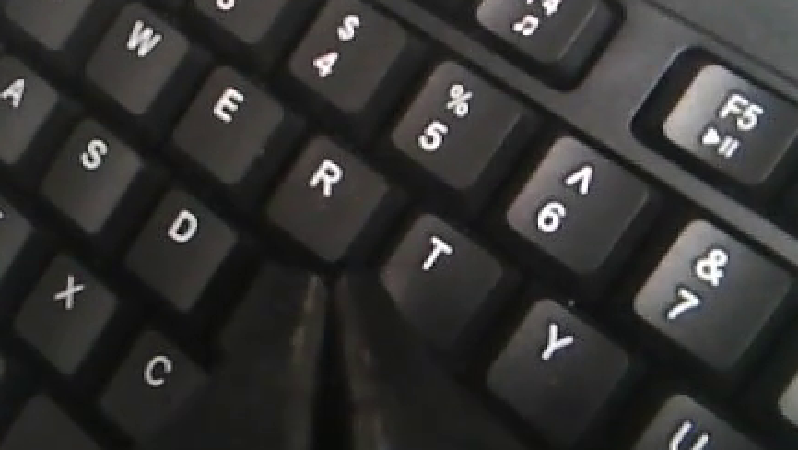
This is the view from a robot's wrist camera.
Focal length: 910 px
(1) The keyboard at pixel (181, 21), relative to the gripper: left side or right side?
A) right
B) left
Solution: B
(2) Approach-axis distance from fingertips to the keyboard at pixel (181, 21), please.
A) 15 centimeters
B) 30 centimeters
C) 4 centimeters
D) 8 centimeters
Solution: C
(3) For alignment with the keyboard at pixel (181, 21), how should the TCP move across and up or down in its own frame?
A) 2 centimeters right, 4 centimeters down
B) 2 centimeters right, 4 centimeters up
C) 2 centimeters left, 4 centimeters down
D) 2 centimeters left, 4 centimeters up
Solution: D
